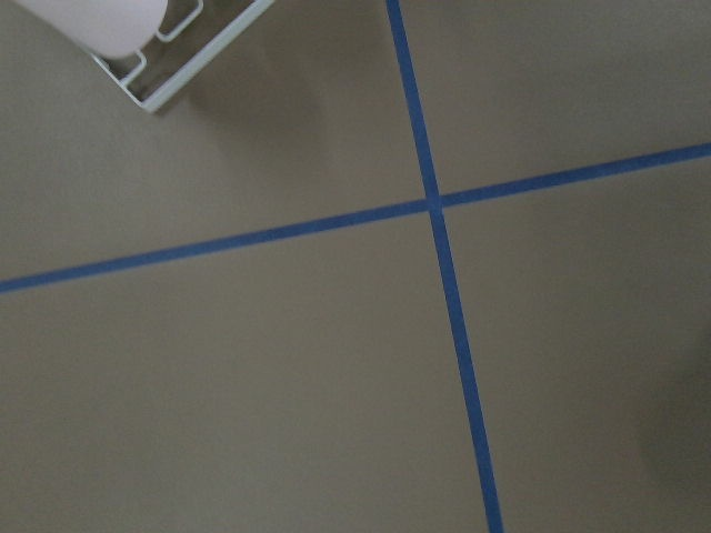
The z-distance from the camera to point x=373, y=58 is 39.5 cm.
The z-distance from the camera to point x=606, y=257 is 36.5 cm.
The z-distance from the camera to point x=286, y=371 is 38.3 cm.
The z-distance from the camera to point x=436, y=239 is 37.9 cm.
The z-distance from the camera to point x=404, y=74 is 39.1 cm.
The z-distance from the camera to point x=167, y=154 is 40.7 cm.
